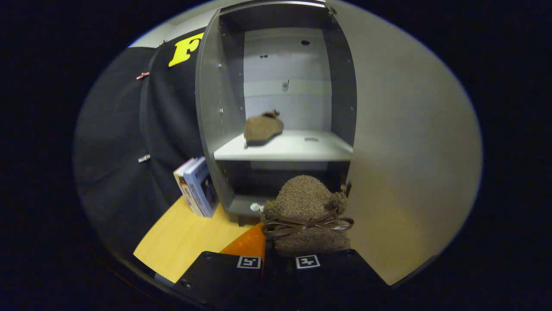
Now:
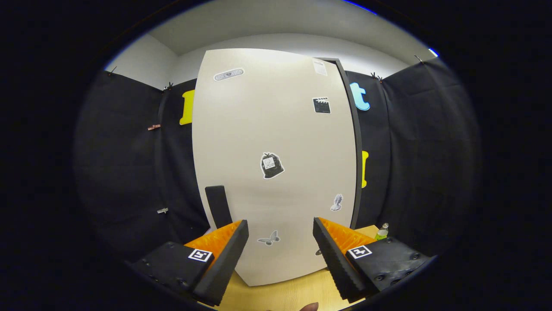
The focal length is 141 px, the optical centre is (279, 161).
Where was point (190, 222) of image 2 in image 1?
[171, 167]
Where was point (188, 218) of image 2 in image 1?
[170, 163]
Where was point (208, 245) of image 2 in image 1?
on the gripper
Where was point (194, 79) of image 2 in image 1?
[187, 33]
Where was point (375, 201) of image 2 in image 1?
hidden
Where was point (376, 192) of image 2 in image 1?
hidden
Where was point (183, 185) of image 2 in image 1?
[166, 125]
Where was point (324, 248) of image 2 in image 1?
on the gripper
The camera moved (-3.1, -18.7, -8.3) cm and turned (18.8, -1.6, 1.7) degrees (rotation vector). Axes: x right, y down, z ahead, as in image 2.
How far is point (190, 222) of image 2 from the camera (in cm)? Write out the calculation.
Same point in image 1: (171, 167)
Lens distortion: too large to triangulate
Depth by eye ≈ 75.1 cm
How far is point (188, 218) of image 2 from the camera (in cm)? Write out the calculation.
Same point in image 1: (170, 163)
Lens distortion: too large to triangulate
Depth by eye ≈ 75.1 cm
